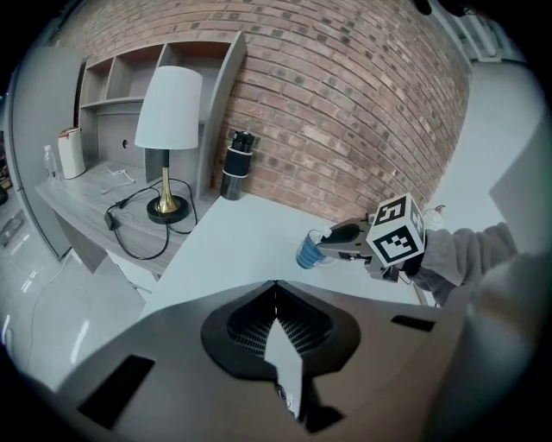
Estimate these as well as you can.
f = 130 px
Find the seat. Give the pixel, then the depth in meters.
not in view

Of the spot at pixel (303, 204) and the spot at pixel (216, 232), which lies nearer to the camera?
the spot at pixel (216, 232)

By what amount is the spot at pixel (302, 165) deeper than the white-shaded lamp @ (168, 130)?
about 0.340 m

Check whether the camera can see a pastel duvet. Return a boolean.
false

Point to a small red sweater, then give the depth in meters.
can't see any small red sweater

What's the camera depth reading for the black bottle?
about 0.406 m

